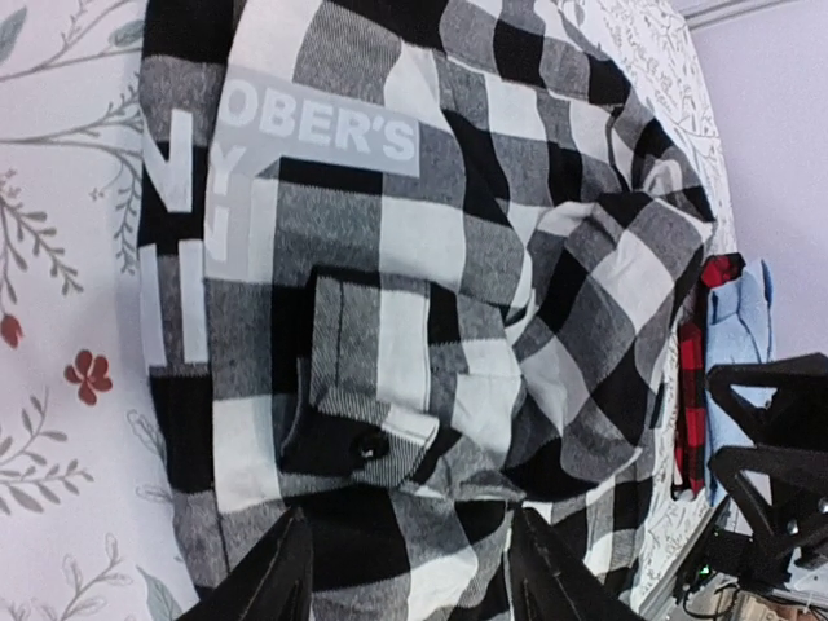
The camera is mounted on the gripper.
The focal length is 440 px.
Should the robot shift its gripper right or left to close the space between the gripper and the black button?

left

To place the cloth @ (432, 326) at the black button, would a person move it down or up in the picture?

down

